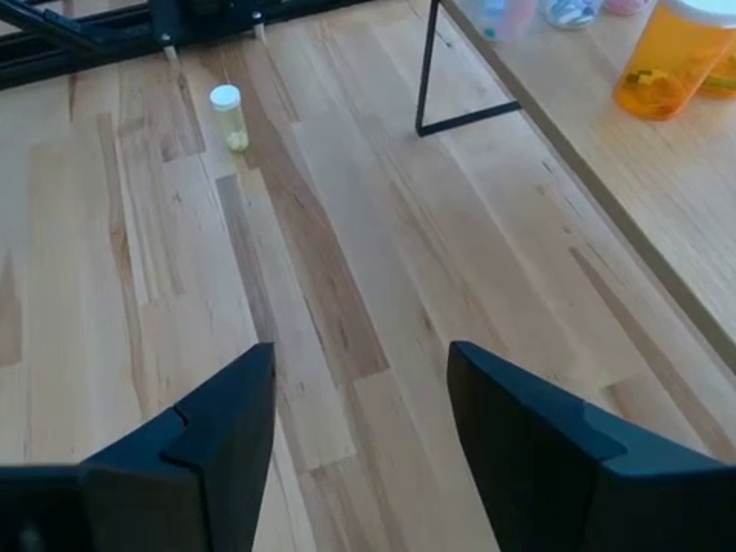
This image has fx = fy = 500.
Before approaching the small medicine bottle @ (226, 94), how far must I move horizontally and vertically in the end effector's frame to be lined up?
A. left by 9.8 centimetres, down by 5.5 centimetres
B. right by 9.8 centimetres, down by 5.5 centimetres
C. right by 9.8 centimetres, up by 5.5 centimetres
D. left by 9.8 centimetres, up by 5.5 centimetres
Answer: D
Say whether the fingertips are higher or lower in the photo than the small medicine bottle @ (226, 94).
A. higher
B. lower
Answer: B
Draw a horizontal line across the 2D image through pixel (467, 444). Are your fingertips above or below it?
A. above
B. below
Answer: A
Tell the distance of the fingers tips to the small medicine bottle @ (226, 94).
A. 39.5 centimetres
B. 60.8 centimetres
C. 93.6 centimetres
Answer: A
